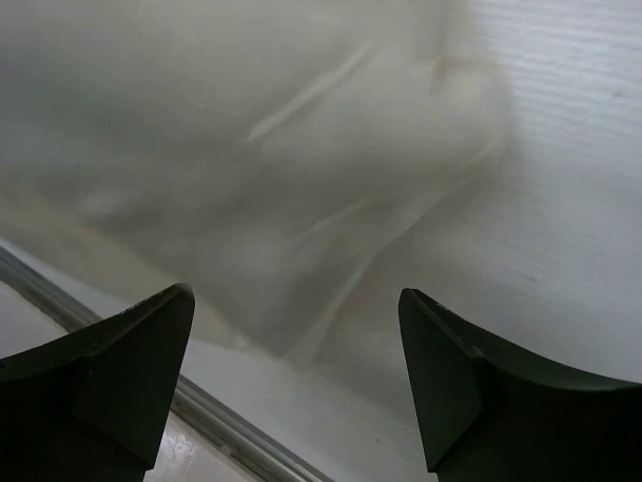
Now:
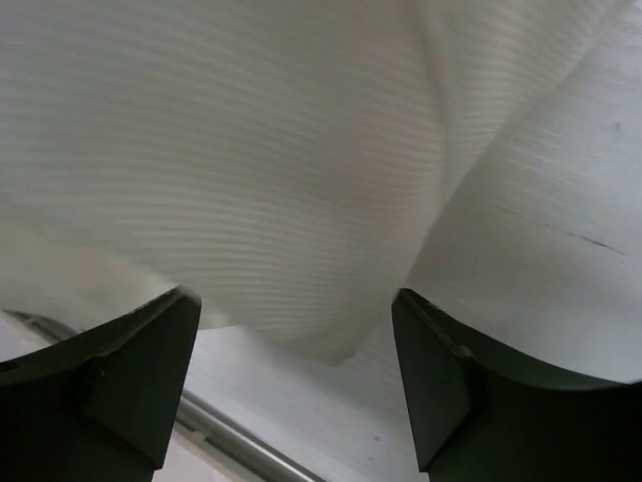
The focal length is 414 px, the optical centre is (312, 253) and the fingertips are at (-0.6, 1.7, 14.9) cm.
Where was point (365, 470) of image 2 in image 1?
[367, 472]
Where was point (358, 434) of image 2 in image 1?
[363, 437]
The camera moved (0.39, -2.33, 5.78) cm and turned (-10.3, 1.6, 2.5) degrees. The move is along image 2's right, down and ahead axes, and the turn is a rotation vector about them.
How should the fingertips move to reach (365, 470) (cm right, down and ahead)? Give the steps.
In image 1: (367, 472)
Lens distortion: small
Corrected for the turn = (367, 472) rotated by (10.3, -1.6, -2.5) degrees = (359, 382)
Shift in y = 382 − 470 = -88 px
Pixels from centre = 382 − 253 = 129 px
Depth = (focal length × move down − pixels from centre × move ahead) ÷ shift = (414 × (-2.33) − 129 × 5.78) ÷ (-88) = (-964.62 − 745.62) ÷ (-88) = -1710.24 ÷ (-88) = 19.4 cm
Right of the camera = (x − centre x) × depth ÷ focal length = (365 − 312) × 19.4 ÷ 414 = 2.5 cm
Down from the camera = (y − centre y) × depth ÷ focal length = (470 − 253) × 19.4 ÷ 414 = 10.2 cm
From the fingertips = (right, down, depth) − fingertips = (2.5, 10.2, 19.4) − (-0.6, 1.7, 14.9) = (3.1, 8.5, 4.5) cm
Between the fingers? no
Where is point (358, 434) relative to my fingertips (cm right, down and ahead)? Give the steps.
In image 1: (363, 437)
Lens distortion: small
Corrected for the turn = (363, 437) rotated by (10.3, -1.6, -2.5) degrees = (355, 351)
Shift in y = 351 − 434 = -83 px
Pixels from centre = 351 − 253 = 98 px
Depth = (focal length × move down − pixels from centre × move ahead) ÷ shift = (414 × (-2.33) − 98 × 5.78) ÷ (-83) = (-964.62 − 566.44) ÷ (-83) = -1531.06 ÷ (-83) = 18.4 cm
Right of the camera = (x − centre x) × depth ÷ focal length = (358 − 312) × 18.4 ÷ 414 = 2.0 cm
Down from the camera = (y − centre y) × depth ÷ focal length = (434 − 253) × 18.4 ÷ 414 = 8.0 cm
From the fingertips = (right, down, depth) − fingertips = (2.0, 8.0, 18.4) − (-0.6, 1.7, 14.9) = (2.6, 6.3, 3.5) cm
Between the fingers? no
